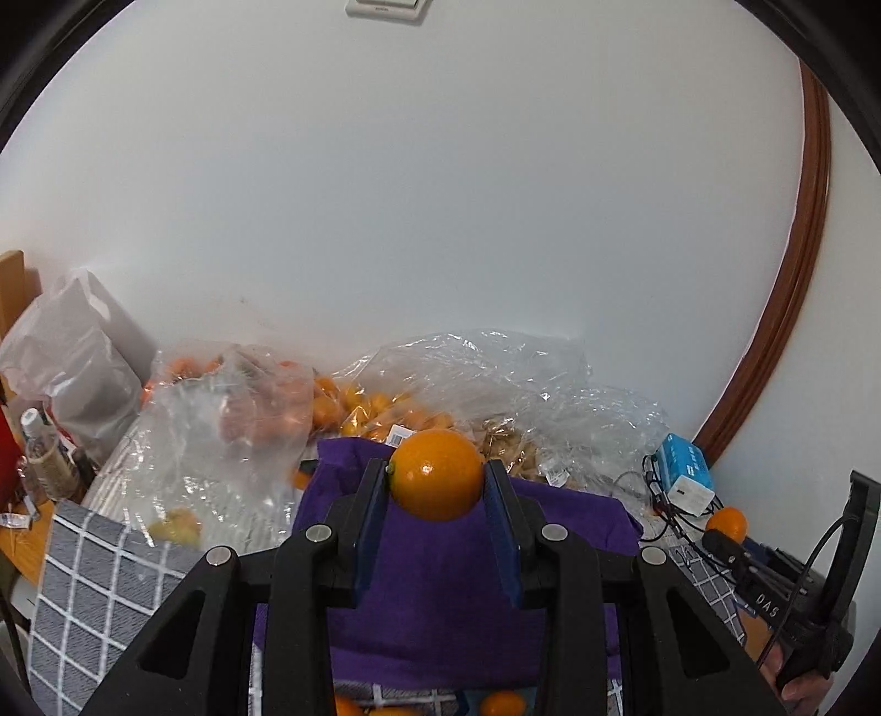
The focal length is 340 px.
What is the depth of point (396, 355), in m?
0.360
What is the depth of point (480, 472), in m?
0.111
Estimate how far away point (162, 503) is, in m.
0.202
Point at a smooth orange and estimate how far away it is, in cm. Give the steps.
Pixel: (438, 475)
Endpoints: (388, 471), (483, 478)
Span in pixels = sqrt((483 - 388)^2 + (478 - 471)^2) = 95 px
Physical span ≈ 3.2 cm
Distance from the camera = focal length * physical span / span in pixels = 340 * 3.2 / 95 = 11.5 cm
